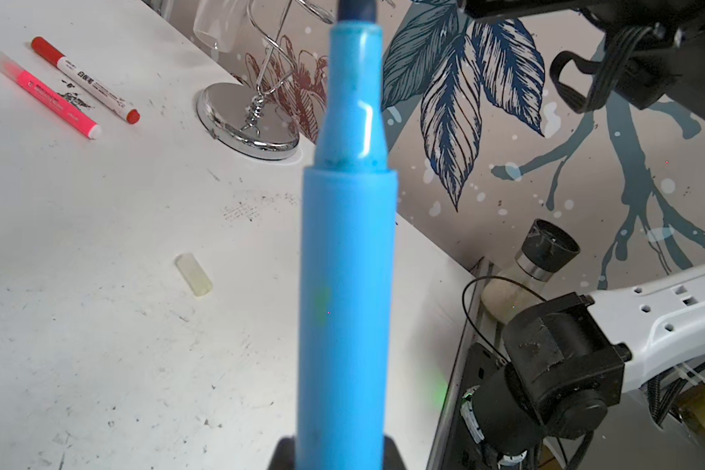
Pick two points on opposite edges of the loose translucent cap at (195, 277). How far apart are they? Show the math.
Actual size: about 4.2 cm
Opposite edges: (180, 254), (206, 294)
Size in pixels = sqrt((206 - 180)^2 + (294 - 254)^2) = 48 px
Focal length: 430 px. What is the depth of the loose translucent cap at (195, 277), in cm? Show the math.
Depth = focal length * actual size / size in pixels = 430 * 4.2 / 48 = 37.6 cm
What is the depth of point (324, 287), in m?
0.061
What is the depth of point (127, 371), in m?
0.295
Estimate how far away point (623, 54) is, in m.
0.153
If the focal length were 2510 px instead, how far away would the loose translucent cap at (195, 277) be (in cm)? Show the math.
Depth = focal length * actual size / size in pixels = 2510 * 4.2 / 48 = 219.6 cm
